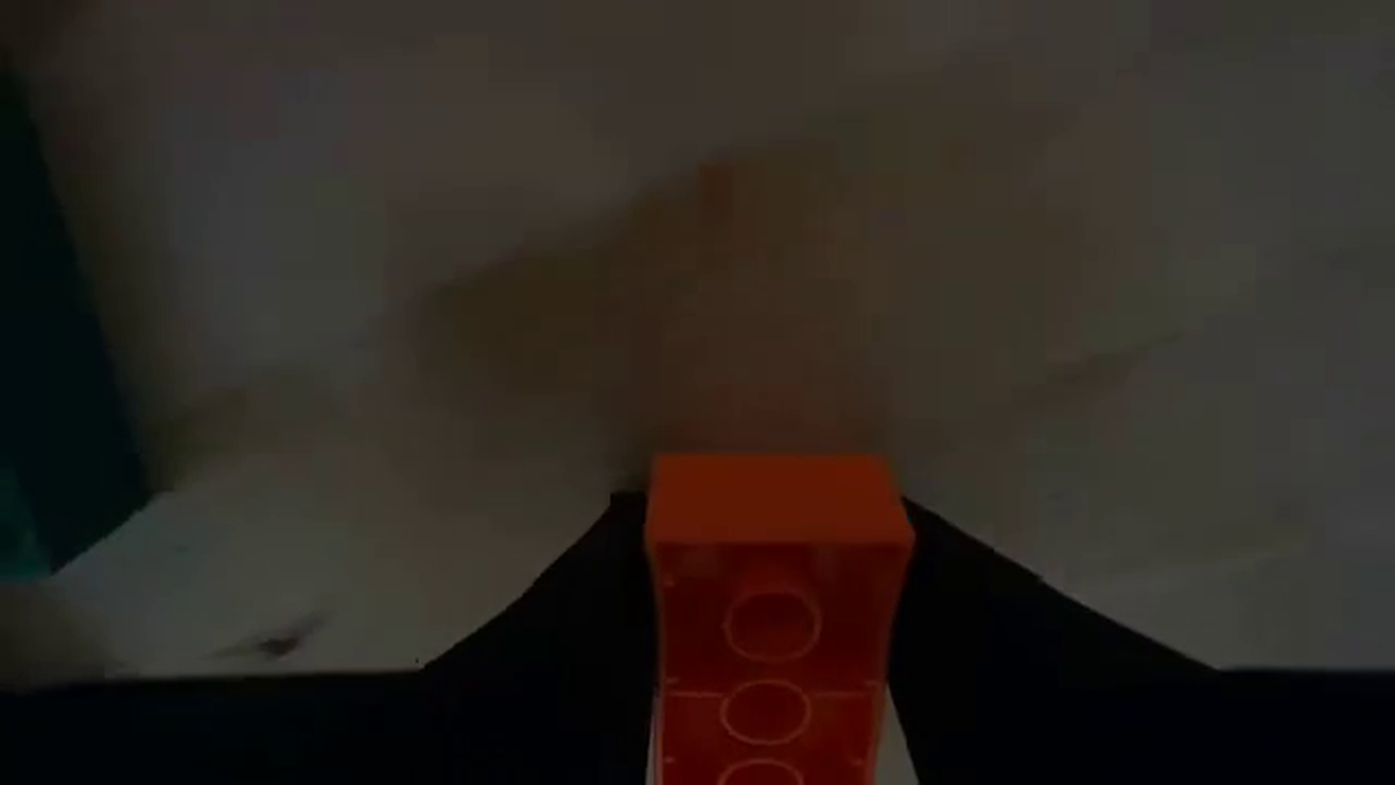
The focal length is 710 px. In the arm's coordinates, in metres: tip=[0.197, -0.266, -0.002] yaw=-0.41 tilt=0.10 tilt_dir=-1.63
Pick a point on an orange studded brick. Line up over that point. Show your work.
Orange studded brick: at (779, 589)
Spot straight below the gripper: (767, 521)
Gap right in the picture ~ -0.001 m
Gap up in the picture ~ 0.008 m, after correcting for the viewing angle (in raw pixels, the point is below the landing spot)
Picture right, in the arm's axes = (cos(yaw), sin(yaw)) = (cos(-0.41), sin(-0.41)) = (0.917, -0.399)
Picture up, in the arm's axes = (-sin(yaw), cos(yaw)) = (0.399, 0.917)
Move = gap right * picture right + gap up * picture up = -0.001 * (0.917, -0.399) + 0.008 * (0.399, 0.917) = (0.002, 0.008) m
Target = tip + move = (0.197, -0.266) + (0.002, 0.008) = (0.199, -0.258) m
Length of the move = sqrt(0.002**2 + 0.008**2) = 0.008 m
Lined up before the move (within 0.02 m)? 0.008 < 0.02, so yes
